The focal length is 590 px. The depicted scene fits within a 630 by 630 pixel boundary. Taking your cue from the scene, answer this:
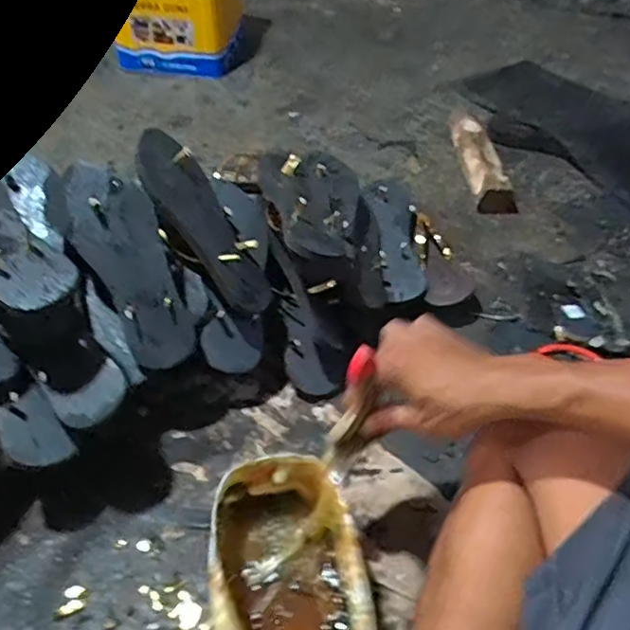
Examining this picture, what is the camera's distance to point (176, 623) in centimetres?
56.7

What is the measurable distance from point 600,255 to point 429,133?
41.0cm

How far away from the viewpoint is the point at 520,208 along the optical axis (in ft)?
3.286

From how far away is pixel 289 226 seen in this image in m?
0.667

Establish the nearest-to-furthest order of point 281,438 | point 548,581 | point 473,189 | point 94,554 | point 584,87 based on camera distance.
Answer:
point 548,581 < point 94,554 < point 281,438 < point 473,189 < point 584,87

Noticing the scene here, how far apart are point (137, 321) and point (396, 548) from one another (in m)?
0.364

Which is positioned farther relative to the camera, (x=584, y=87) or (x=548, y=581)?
(x=584, y=87)

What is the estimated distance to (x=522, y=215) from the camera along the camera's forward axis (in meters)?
0.995

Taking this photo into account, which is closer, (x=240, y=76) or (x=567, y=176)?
(x=567, y=176)

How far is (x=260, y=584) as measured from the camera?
556mm

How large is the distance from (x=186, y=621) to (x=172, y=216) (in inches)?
16.07

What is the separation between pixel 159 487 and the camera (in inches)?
26.14

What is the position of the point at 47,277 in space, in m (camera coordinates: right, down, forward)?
(-0.244, -0.035, 0.545)

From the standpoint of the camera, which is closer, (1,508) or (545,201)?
(1,508)

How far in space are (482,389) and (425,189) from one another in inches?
26.05

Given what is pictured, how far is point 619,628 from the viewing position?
1.340 ft

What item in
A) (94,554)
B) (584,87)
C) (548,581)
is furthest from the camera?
(584,87)

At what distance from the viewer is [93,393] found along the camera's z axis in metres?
0.582

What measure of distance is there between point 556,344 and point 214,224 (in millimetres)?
467

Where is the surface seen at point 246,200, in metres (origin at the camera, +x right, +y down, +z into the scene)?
(-0.086, -0.144, 0.749)

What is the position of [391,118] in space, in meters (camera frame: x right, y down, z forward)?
(0.155, -0.397, 1.202)

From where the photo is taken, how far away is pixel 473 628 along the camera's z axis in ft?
1.453

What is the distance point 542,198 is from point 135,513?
2.643 ft
